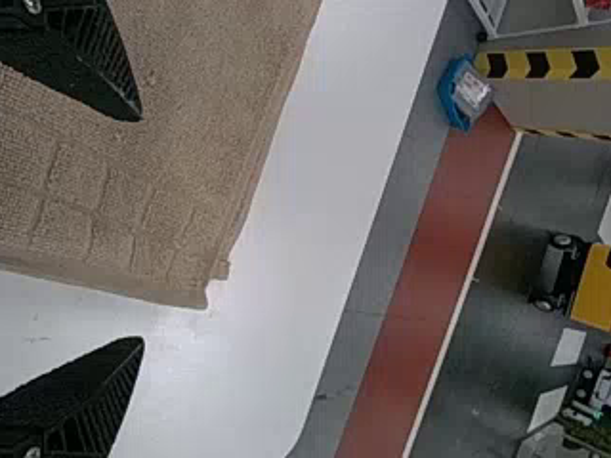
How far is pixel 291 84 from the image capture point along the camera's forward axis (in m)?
0.30

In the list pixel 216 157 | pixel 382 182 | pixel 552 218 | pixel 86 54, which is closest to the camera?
pixel 86 54

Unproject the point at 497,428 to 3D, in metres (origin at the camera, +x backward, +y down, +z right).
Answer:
(-4.244, 2.067, 1.985)

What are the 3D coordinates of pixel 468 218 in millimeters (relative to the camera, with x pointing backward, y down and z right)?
(-2492, -63, 987)

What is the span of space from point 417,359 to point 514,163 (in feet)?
4.83

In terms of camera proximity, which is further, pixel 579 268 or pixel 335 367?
pixel 579 268

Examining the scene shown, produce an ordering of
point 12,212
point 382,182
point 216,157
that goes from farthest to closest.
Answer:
point 382,182, point 216,157, point 12,212

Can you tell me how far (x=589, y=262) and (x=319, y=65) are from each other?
418.4 centimetres

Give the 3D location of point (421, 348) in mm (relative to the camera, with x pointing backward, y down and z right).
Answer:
(-2466, 713, 689)

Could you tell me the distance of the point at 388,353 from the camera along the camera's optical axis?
2202mm

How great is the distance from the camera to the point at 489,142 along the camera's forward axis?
242.9cm

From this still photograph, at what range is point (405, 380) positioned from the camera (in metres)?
2.44

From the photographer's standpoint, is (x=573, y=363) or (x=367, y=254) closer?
(x=367, y=254)

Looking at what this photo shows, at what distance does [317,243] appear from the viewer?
37.6 centimetres

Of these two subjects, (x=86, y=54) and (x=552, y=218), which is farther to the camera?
(x=552, y=218)

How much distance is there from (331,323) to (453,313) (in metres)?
2.49

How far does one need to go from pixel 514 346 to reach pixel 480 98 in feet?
9.54

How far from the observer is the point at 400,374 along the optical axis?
2.36 m

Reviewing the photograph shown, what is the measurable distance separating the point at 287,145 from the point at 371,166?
0.11m

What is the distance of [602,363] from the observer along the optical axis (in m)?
7.98

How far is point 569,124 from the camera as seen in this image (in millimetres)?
2278

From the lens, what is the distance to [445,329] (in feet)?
8.72

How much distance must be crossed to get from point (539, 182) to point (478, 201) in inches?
42.97
